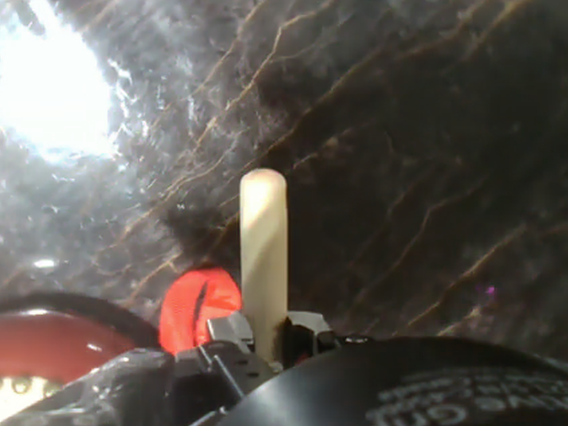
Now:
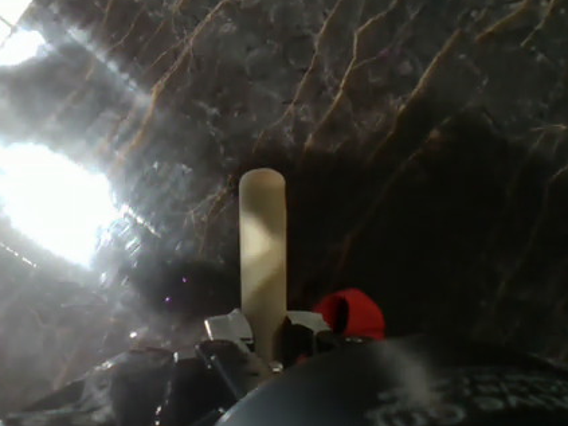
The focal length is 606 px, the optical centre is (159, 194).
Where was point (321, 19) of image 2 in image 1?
[250, 5]
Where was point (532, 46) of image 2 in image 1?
[450, 77]
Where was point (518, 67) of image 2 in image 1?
[431, 95]
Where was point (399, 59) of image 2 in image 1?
[316, 62]
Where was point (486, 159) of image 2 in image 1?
[376, 176]
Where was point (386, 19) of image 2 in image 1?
[314, 19]
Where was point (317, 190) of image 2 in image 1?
[209, 172]
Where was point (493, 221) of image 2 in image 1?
[367, 234]
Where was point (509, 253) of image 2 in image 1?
[374, 267]
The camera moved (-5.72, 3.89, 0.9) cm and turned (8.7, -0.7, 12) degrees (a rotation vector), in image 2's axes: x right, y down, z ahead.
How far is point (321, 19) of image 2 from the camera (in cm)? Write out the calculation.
Match in image 1: (250, 5)
Lens distortion: small
With the camera's turn undone = (250, 5) rotated by (-8.7, 0.7, -12) degrees = (224, 86)
Parallax in x = 224 − 321 = -97 px
Pixels from centre = 224 − 159 = 65 px
Depth = (focal length × move right − pixels from centre × move ahead) ÷ parallax = (606 × (-5.72) − 65 × 0.9) ÷ (-97) = (-3466.32 − 58.5) ÷ (-97) = -3524.82 ÷ (-97) = 36.3 cm
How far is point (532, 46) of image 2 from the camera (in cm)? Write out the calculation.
Match in image 1: (450, 77)
Lens distortion: small
With the camera's turn undone = (450, 77) rotated by (-8.7, 0.7, -12) degrees = (431, 112)
Parallax in x = 431 − 532 = -101 px
Pixels from centre = 431 − 159 = 272 px
Depth = (focal length × move right − pixels from centre × move ahead) ÷ parallax = (606 × (-5.72) − 272 × 0.9) ÷ (-101) = (-3466.32 − 244.8) ÷ (-101) = -3711.12 ÷ (-101) = 36.7 cm
